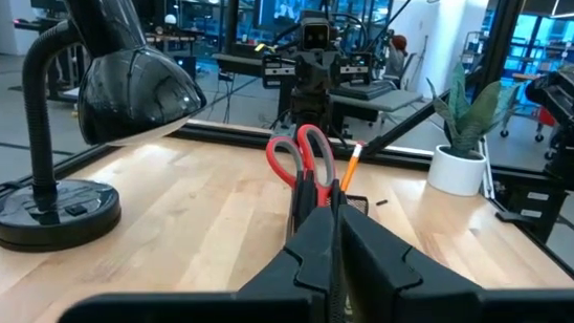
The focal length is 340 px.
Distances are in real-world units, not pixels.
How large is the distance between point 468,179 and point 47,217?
2.132ft

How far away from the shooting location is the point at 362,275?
0.255ft

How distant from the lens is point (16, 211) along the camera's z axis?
381 millimetres

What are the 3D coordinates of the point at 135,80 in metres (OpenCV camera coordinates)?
(-0.147, -0.079, 0.334)

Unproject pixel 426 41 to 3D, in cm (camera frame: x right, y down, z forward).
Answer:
(199.4, -170.9, 471.2)

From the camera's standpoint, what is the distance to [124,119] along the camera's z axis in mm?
325

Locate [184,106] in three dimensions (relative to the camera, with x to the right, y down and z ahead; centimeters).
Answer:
(-10.6, -5.7, 35.5)

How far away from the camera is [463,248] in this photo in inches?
18.09

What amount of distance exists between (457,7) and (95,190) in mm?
5231

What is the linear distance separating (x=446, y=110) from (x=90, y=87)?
57.5 cm

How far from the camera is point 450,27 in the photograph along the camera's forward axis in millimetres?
4579

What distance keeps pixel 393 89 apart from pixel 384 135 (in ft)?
2.714

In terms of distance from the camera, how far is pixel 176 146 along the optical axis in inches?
28.27

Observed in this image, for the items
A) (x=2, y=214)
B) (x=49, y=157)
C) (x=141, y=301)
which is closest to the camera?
(x=141, y=301)

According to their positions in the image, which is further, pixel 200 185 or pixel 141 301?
pixel 200 185

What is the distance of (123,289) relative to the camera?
1.083 feet

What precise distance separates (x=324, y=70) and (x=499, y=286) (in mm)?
360

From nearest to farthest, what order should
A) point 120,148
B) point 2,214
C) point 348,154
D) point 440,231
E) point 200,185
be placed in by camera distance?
point 2,214
point 440,231
point 200,185
point 120,148
point 348,154

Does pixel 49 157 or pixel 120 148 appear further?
pixel 120 148

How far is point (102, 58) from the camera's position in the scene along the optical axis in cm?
32.6

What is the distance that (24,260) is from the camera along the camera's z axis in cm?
35.3

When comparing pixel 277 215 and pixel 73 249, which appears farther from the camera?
pixel 277 215

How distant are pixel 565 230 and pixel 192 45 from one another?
488.7 centimetres
